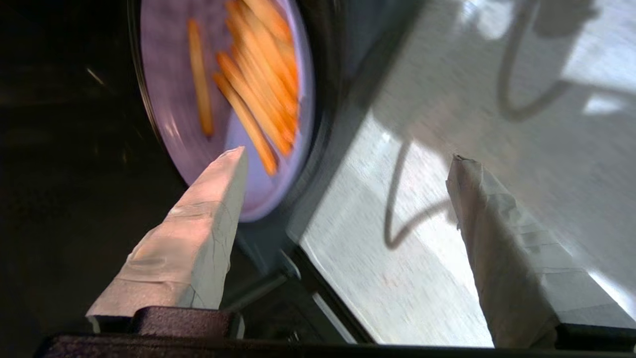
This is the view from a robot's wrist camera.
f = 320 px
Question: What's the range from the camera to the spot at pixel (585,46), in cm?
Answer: ~16.1 cm

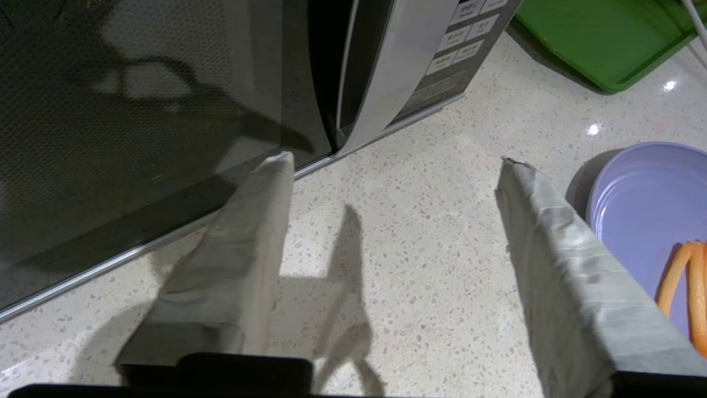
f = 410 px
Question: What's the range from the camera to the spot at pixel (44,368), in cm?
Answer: ~22.8 cm

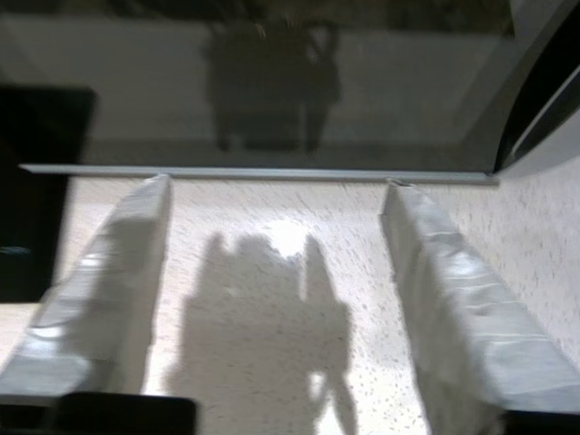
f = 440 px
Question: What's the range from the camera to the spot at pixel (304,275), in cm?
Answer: ~34.7 cm

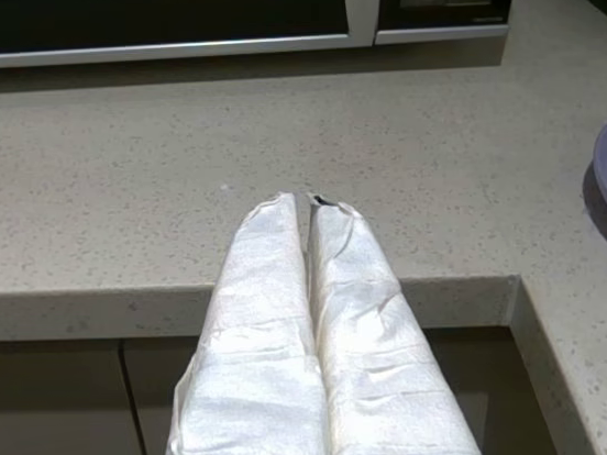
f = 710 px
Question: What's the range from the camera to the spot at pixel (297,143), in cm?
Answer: ~49.4 cm

